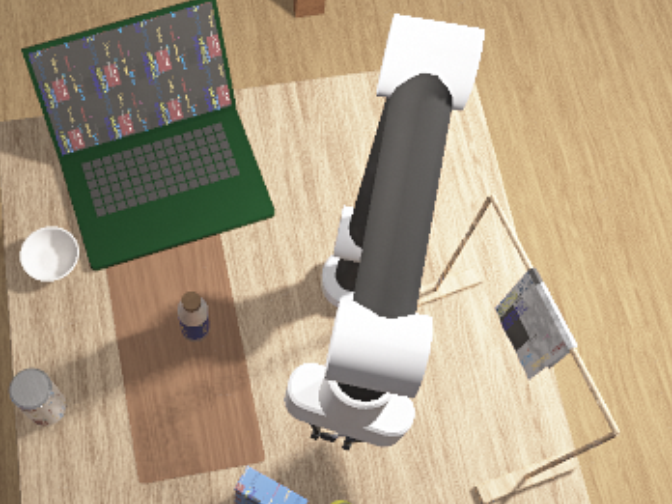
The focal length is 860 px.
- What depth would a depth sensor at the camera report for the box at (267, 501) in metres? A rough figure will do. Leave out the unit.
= 1.1
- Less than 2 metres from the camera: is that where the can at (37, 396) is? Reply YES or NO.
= YES
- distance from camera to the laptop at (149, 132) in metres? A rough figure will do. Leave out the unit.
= 1.5
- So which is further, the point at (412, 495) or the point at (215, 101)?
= point at (215, 101)
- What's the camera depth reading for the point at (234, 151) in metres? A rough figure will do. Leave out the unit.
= 1.5
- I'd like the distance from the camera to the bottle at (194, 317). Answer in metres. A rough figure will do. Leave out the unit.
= 1.3
